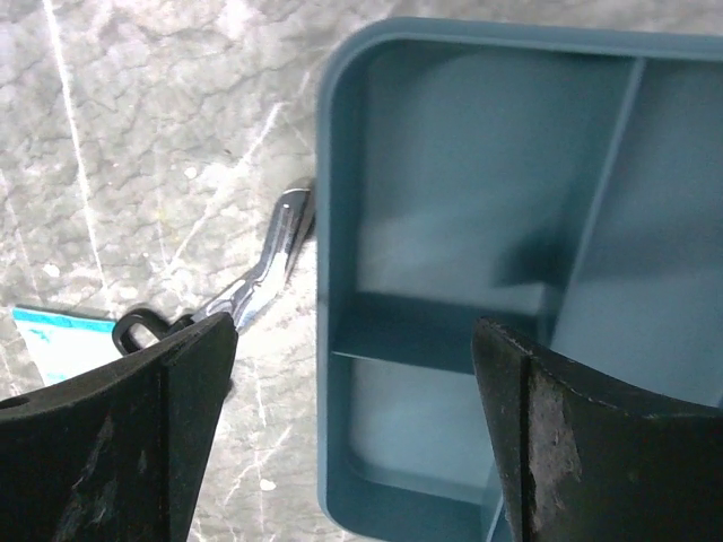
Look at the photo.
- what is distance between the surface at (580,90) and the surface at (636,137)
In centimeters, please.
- 2.3 cm
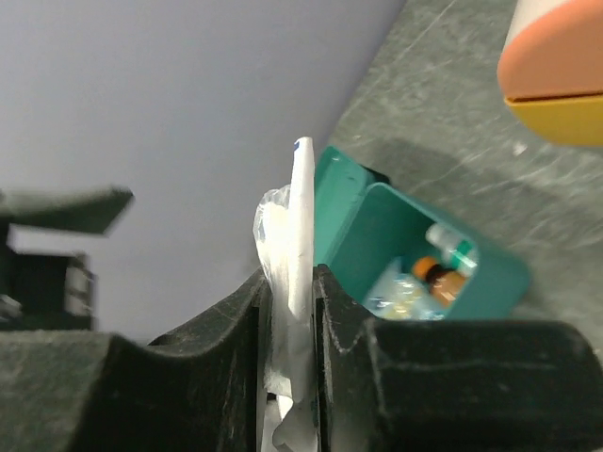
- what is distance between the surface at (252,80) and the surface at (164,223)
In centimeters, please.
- 30.0 cm
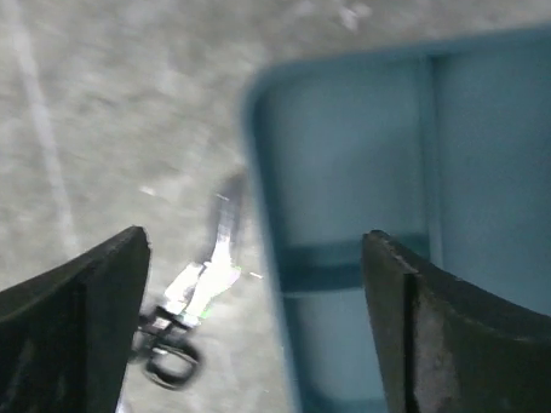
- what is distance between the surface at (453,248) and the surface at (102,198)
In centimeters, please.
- 18.2 cm
